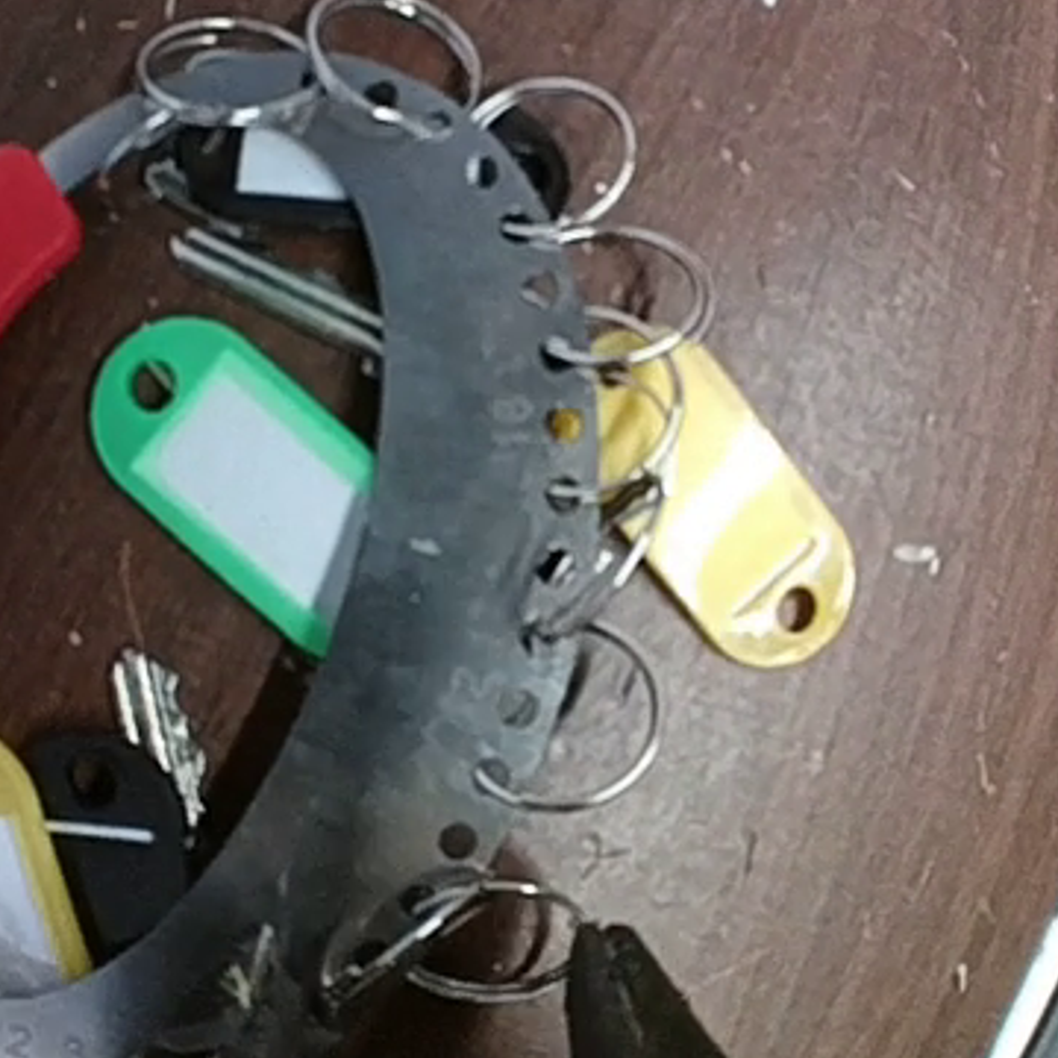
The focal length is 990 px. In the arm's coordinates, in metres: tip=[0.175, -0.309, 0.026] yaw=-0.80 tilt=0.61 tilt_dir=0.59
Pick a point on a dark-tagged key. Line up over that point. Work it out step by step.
Dark-tagged key: at (124, 871)
Spot straight below the gripper: (426, 944)
Error right in the image ≈ -0.035 m
Error up in the image ≈ 0.006 m
Image right, in the arm's axes = (cos(yaw), sin(yaw)) = (cos(-0.80), sin(-0.80)) = (0.697, -0.717)
Image up, in the arm's axes = (-sin(yaw), cos(yaw)) = (0.717, 0.697)
Move = error right · image right + error up · image up = -0.035 · (0.697, -0.717) + 0.006 · (0.717, 0.697) = (-0.020, 0.029) m
Target = tip + move = (0.175, -0.309) + (-0.020, 0.029) = (0.155, -0.280) m
Distance to move = √((-0.020)² + 0.029²) = 0.035 m
Lined up before the move (within 0.02 m)? 0.035 ≥ 0.02, so no
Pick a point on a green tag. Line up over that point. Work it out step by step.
Green tag: at (216, 445)
Spot straight below the gripper: (426, 944)
Error right in the image ≈ -0.024 m
Error up in the image ≈ 0.056 m
Image right, in the arm's axes = (cos(yaw), sin(yaw)) = (cos(-0.80), sin(-0.80)) = (0.697, -0.717)
Image up, in the arm's axes = (-sin(yaw), cos(yaw)) = (0.717, 0.697)
Move = error right · image right + error up · image up = -0.024 · (0.697, -0.717) + 0.056 · (0.717, 0.697) = (0.023, 0.056) m
Target = tip + move = (0.175, -0.309) + (0.023, 0.056) = (0.198, -0.253) m
Distance to move = √(0.023² + 0.056²) = 0.061 m
Lined up before the move (within 0.02 m)? 0.061 ≥ 0.02, so no
